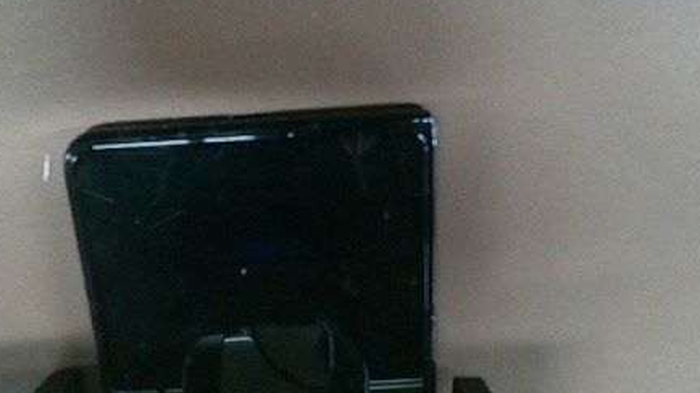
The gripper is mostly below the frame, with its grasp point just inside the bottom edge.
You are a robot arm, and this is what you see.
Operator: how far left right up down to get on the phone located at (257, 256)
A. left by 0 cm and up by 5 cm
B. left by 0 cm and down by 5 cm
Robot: A
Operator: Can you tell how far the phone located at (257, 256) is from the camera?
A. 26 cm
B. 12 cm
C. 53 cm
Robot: B
